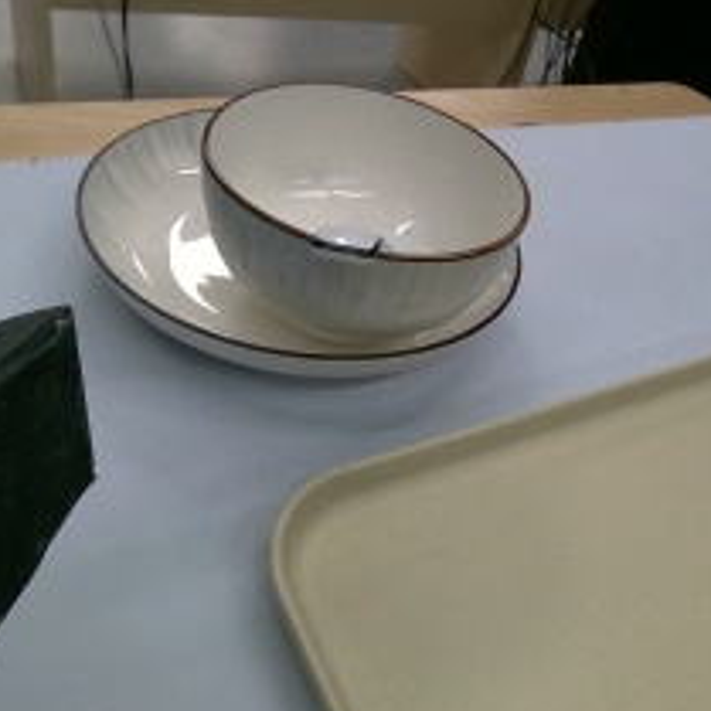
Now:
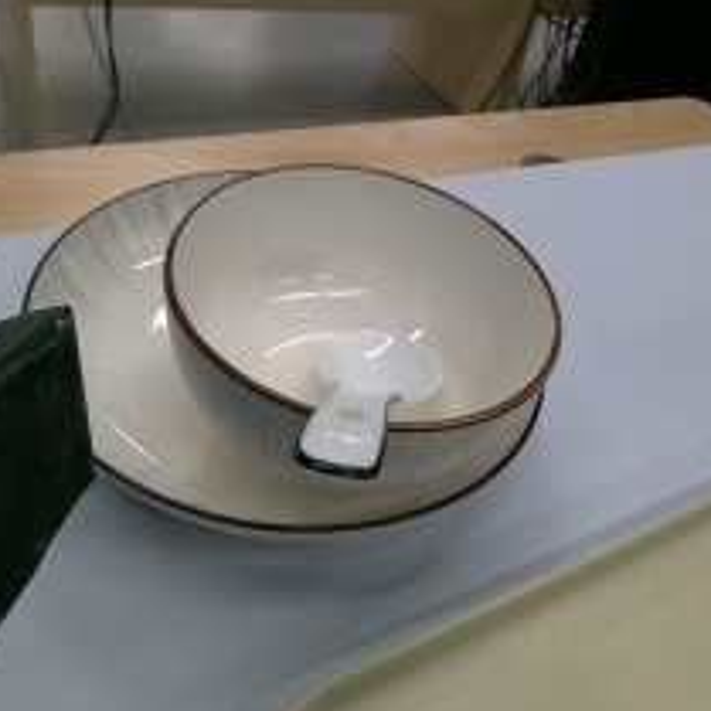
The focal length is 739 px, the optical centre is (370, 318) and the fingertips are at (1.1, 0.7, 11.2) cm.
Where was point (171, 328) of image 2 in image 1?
[207, 188]
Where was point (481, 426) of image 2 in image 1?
[461, 266]
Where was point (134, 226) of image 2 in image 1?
[166, 146]
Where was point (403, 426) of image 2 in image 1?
[394, 255]
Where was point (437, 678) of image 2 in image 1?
[422, 483]
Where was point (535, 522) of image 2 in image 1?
[512, 388]
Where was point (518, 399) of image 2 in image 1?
[494, 245]
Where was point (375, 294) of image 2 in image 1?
[374, 196]
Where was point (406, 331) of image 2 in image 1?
[397, 223]
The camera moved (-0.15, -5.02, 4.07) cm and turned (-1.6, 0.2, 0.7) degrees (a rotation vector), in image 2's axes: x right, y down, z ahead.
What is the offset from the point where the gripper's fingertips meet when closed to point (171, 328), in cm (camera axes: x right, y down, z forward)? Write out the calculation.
Match in image 1: (207, 188)
Lens distortion: small
Corrected for the turn = (207, 188) rotated by (1.6, -0.2, -0.7) degrees = (202, 169)
Disparity in y = 169 - 328 = -159 px
Pixels from centre = 169 - 318 = -149 px
Depth = (focal length * move down - pixels from centre * move ahead) / disparity = (739 * (-5.02) - (-149) * 4.07) / (-159) = (-3709.78 - (-606.43)) / (-159) = -3103.35 / (-159) = 19.5 cm
Right of the camera = (x - centre x) * depth / focal length = (171 - 370) * 19.5 / 739 = -5.3 cm
Down from the camera = (y - centre y) * depth / focal length = (328 - 318) * 19.5 / 739 = 0.3 cm
From the fingertips = (right, down, depth) - fingertips = (-5.3, 0.3, 19.5) - (1.1, 0.7, 11.2) = (-6.4, -0.4, 8.3) cm
Is that point where the fingertips would close? no
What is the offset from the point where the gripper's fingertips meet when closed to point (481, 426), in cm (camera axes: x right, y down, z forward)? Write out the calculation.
Match in image 1: (461, 266)
Lens distortion: small
Corrected for the turn = (461, 266) rotated by (1.6, -0.2, -0.7) degrees = (458, 244)
Disparity in y = 244 - 426 = -182 px
Pixels from centre = 244 - 318 = -74 px
Depth = (focal length * move down - pixels from centre * move ahead) / disparity = (739 * (-5.02) - (-74) * 4.07) / (-182) = (-3709.78 - (-301.18)) / (-182) = -3408.6 / (-182) = 18.7 cm
Right of the camera = (x - centre x) * depth / focal length = (481 - 370) * 18.7 / 739 = 2.8 cm
Down from the camera = (y - centre y) * depth / focal length = (426 - 318) * 18.7 / 739 = 2.7 cm
From the fingertips = (right, down, depth) - fingertips = (2.8, 2.7, 18.7) - (1.1, 0.7, 11.2) = (1.7, 2.0, 7.5) cm
Is that point where the fingertips would close? no
